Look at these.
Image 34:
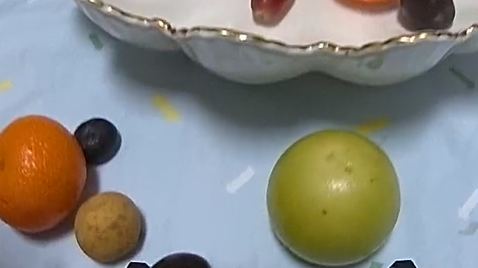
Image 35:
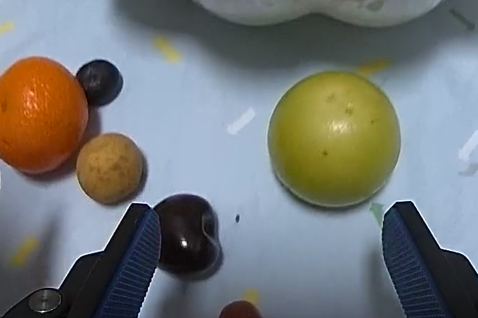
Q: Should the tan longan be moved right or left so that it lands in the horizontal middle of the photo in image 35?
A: right
